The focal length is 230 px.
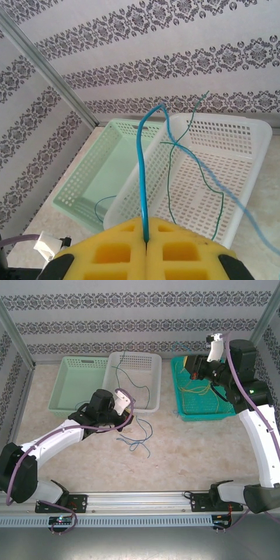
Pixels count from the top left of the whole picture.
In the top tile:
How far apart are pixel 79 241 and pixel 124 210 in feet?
0.669

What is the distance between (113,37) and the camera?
60.0 cm

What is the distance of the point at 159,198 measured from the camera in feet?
1.910

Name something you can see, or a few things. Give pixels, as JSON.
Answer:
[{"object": "blue cable", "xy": [141, 169]}, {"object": "green cable", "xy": [216, 192]}, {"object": "thin dark cable", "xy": [96, 202]}]

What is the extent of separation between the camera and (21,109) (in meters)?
0.796

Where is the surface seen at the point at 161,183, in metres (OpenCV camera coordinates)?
(0.055, 0.113, 0.593)

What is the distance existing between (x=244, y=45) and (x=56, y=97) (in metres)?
0.689

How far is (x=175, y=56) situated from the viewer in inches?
21.98

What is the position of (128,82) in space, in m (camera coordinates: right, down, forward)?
(-0.037, -0.177, 0.721)

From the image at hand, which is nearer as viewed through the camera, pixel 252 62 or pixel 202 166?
pixel 252 62

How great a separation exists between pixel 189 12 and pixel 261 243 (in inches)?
18.61

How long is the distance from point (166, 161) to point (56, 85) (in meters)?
0.540

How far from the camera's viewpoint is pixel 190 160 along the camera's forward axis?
0.616 m

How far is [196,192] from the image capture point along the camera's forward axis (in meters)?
0.547

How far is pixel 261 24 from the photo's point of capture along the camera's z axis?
41.5cm

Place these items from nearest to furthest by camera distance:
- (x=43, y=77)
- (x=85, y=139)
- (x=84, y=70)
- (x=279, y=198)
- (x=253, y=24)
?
(x=253, y=24) → (x=279, y=198) → (x=84, y=70) → (x=43, y=77) → (x=85, y=139)

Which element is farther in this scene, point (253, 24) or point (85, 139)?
point (85, 139)

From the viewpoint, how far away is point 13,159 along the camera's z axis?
786 millimetres
